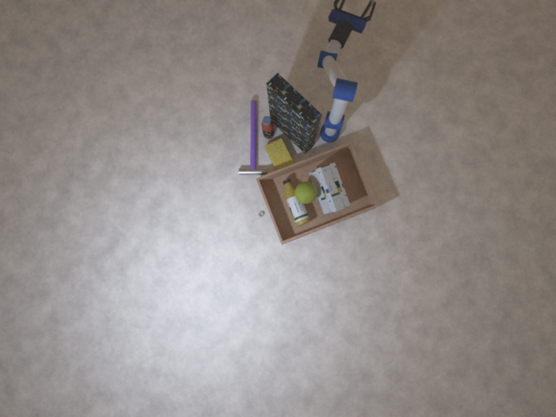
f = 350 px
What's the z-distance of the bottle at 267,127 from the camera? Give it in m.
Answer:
about 1.28 m
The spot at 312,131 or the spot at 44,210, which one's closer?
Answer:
the spot at 312,131
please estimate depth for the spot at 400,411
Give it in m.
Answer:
about 1.25 m
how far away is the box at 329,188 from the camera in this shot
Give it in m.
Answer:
about 1.24 m
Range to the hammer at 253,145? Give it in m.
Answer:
about 1.37 m
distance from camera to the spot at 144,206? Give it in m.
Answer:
about 1.37 m
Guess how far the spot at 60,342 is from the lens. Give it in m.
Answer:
about 1.31 m
